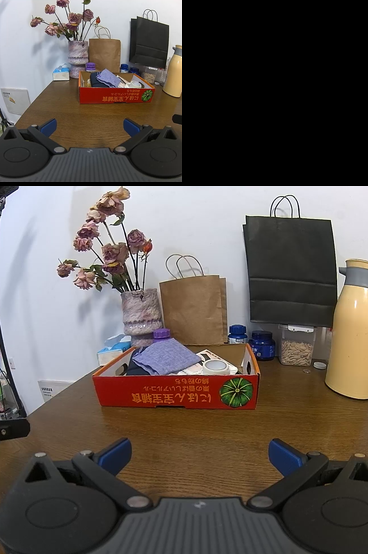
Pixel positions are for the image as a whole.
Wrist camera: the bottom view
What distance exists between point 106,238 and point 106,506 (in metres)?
0.919

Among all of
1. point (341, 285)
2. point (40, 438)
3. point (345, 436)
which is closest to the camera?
point (345, 436)

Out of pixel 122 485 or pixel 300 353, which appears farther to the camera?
pixel 300 353

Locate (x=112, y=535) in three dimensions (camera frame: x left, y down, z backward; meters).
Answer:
(0.019, 0.039, -0.037)

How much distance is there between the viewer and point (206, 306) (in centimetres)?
61.6

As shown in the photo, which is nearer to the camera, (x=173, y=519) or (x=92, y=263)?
(x=173, y=519)

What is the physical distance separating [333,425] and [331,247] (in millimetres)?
462

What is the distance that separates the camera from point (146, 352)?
0.457 meters

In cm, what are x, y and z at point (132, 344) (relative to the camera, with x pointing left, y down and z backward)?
(18.0, -9.0, -71.4)

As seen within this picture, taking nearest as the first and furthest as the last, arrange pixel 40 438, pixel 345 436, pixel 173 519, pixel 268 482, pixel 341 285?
1. pixel 173 519
2. pixel 268 482
3. pixel 345 436
4. pixel 40 438
5. pixel 341 285

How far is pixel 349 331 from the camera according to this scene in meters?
0.335

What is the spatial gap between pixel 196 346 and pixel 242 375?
0.245 metres

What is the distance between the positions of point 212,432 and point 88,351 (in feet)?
2.650

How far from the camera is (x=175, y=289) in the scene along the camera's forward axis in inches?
25.16

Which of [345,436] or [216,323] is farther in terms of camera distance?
[216,323]

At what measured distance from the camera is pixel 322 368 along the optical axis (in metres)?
0.524

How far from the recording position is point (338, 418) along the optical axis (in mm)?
302

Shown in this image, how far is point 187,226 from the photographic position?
1.977ft

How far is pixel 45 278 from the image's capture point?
33.81 inches

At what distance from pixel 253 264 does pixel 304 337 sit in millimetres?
248

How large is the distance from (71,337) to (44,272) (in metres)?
0.422

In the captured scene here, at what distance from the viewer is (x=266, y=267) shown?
0.493m

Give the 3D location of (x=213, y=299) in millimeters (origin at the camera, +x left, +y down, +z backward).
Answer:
(-86, -216, -610)
